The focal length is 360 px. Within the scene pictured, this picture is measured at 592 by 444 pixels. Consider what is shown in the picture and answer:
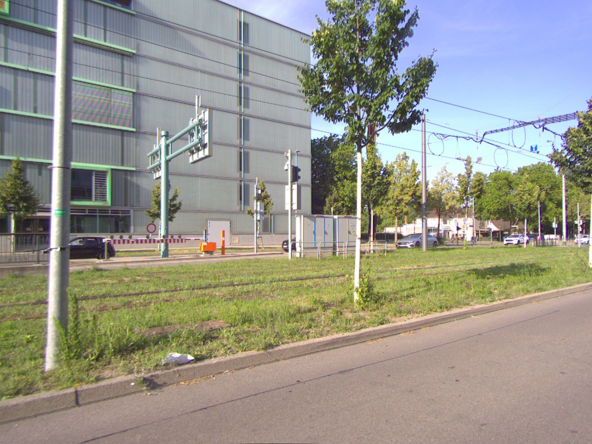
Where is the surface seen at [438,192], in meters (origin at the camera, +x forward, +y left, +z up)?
(52.75, -20.07, 4.07)

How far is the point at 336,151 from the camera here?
1980 inches

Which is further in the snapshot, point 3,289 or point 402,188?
point 402,188

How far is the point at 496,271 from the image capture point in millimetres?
12903

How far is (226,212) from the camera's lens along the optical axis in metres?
40.1

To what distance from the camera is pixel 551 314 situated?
6.65 meters

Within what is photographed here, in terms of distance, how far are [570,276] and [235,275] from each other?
1007cm

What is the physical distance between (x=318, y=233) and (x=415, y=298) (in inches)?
499

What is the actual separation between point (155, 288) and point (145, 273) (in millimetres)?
3032

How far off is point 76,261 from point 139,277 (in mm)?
10015

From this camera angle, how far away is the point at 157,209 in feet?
97.3

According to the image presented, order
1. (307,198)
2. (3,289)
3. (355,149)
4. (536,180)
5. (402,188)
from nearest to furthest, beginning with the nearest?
(355,149), (3,289), (307,198), (402,188), (536,180)

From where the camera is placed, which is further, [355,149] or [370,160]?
[370,160]

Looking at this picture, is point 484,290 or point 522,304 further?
point 484,290

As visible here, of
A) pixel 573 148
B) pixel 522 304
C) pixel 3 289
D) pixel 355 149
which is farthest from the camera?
pixel 573 148

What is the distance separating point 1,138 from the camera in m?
27.9

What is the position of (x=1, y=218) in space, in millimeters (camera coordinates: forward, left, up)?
(27973, 23528, 254)

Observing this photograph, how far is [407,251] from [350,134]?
1924 cm

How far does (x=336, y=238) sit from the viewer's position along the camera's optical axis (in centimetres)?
2071

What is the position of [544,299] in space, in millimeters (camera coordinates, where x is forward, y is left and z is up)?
(8102, -5317, -1603)

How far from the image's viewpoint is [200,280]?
9.86 m

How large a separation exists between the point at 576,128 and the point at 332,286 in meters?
12.2

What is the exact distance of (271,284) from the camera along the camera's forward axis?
955 cm
